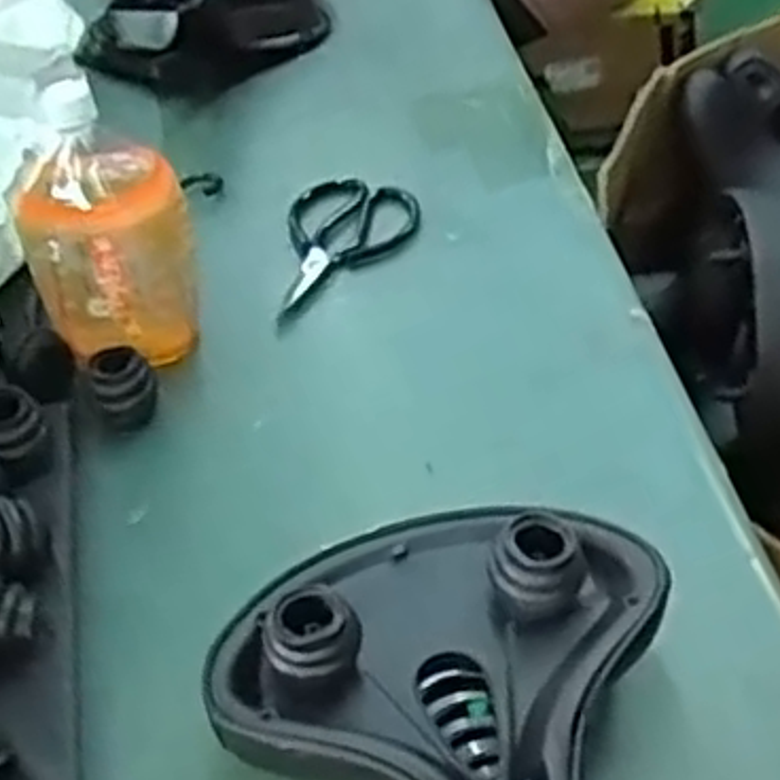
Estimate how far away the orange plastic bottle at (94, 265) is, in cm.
81.9
